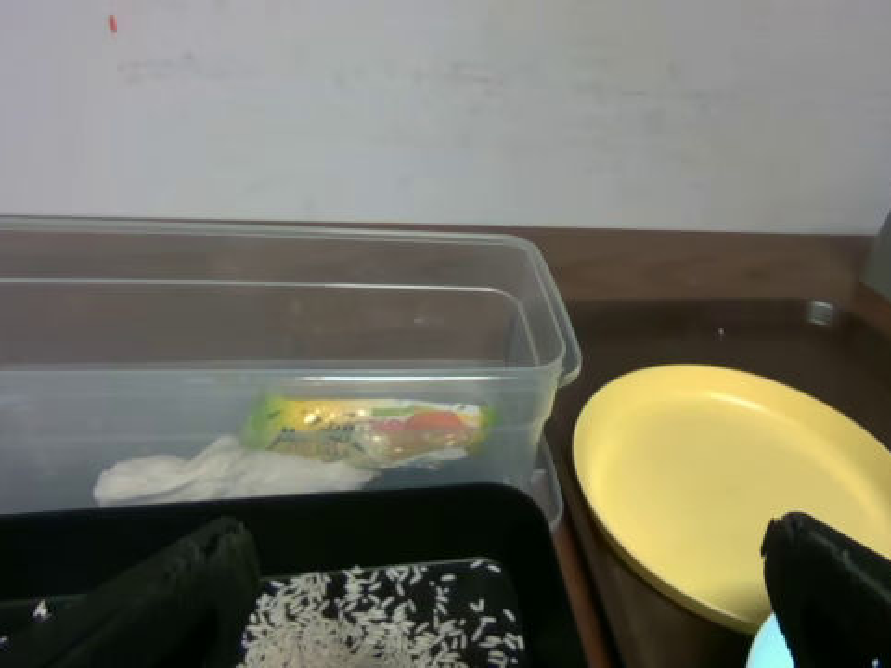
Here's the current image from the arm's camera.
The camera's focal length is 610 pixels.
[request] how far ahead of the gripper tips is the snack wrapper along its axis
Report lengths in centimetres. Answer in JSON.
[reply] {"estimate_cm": 18}
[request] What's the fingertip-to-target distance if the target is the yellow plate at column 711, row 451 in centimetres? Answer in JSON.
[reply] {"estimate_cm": 28}
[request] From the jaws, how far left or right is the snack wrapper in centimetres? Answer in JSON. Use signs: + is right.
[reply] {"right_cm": -7}
